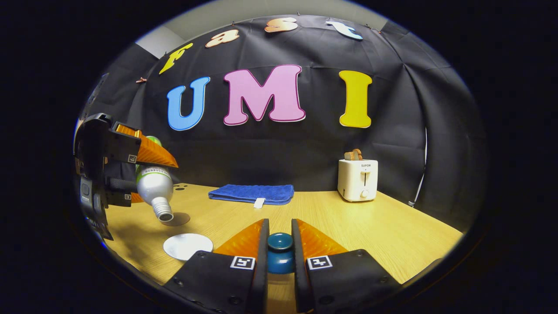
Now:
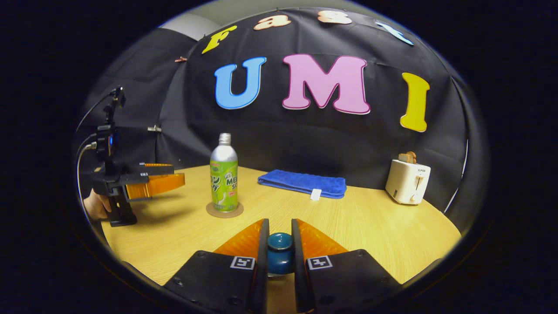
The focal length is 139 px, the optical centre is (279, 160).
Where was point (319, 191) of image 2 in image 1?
[262, 199]
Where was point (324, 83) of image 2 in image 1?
[260, 96]
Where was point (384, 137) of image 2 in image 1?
[325, 139]
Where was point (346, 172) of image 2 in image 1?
[293, 179]
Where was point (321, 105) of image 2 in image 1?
[257, 118]
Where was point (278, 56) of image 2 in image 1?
[220, 74]
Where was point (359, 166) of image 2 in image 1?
[305, 171]
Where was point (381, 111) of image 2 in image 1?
[317, 114]
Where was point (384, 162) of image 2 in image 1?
[332, 164]
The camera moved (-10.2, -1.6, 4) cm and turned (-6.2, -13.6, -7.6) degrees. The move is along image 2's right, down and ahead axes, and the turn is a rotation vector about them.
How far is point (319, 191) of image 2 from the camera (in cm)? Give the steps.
In image 1: (262, 199)
Lens distortion: too large to triangulate
Estimated depth ≈ 48.7 cm
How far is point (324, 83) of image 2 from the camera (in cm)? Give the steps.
In image 1: (260, 96)
Lens distortion: too large to triangulate
Estimated depth ≈ 49.5 cm
